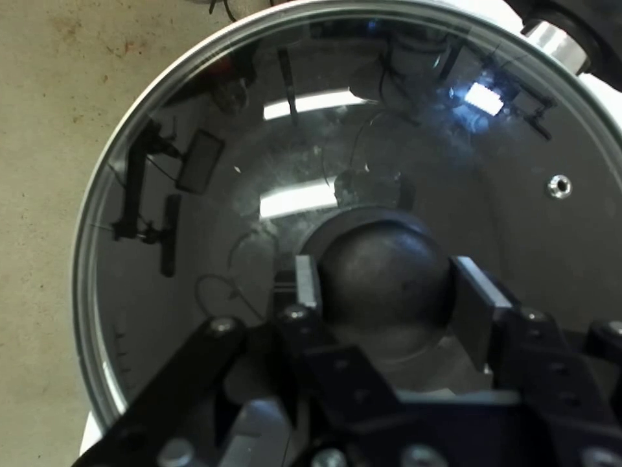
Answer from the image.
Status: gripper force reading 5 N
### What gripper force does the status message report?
The reported gripper force is 5 N.

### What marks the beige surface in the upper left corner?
Small reddish-brown specks

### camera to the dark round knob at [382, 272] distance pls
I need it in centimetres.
16.4 cm or so.

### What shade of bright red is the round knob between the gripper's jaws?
It's black, not red.

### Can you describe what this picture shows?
A robot gripper is positioned around the black knob of a round glass lid with a metal rim, seen from above.

